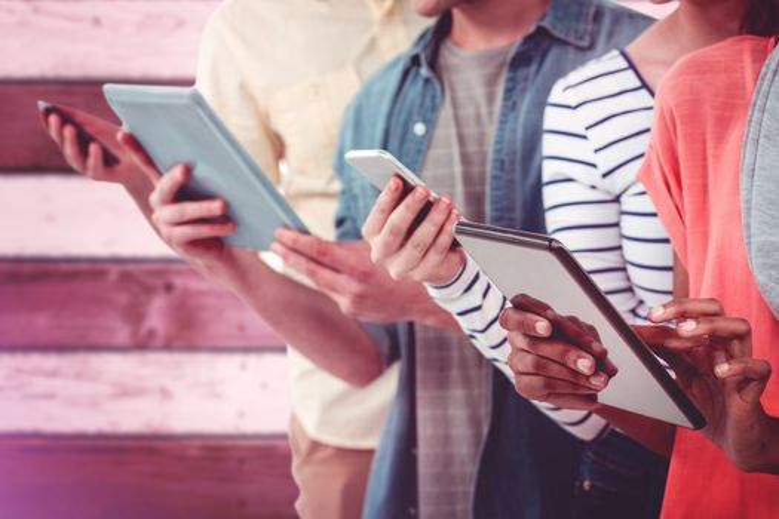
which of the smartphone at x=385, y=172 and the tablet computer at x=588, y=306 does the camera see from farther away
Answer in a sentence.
Between the smartphone at x=385, y=172 and the tablet computer at x=588, y=306, the object deeper in the scene is the smartphone.

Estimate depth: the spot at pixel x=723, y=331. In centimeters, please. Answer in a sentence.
Relative to the camera, the spot at pixel x=723, y=331 sits at a depth of 115.2 centimeters.

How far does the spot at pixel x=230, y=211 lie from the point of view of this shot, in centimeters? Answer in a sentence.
From the viewpoint of this photo, the spot at pixel x=230, y=211 is 168.2 centimeters away.

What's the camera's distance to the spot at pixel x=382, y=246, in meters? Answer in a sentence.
From where the picture was taken, the spot at pixel x=382, y=246 is about 1.416 meters away.

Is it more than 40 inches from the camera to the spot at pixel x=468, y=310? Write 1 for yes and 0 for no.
1

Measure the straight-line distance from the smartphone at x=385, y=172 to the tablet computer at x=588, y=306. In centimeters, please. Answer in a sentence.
As the crow flies, the smartphone at x=385, y=172 to the tablet computer at x=588, y=306 is 28.0 centimeters.

